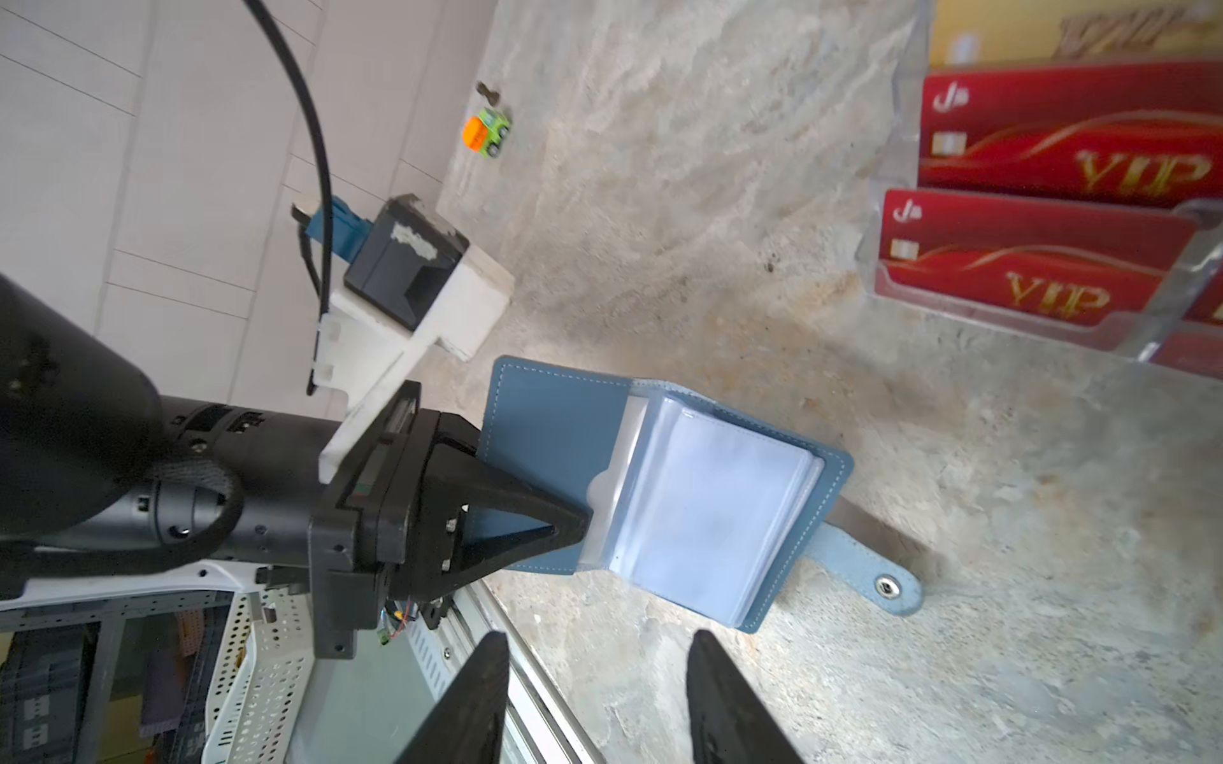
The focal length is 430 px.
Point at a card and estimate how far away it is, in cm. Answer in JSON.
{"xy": [1072, 263], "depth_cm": 15.3}
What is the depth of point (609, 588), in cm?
31.2
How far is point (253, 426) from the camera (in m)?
0.162
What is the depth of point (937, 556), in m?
0.192
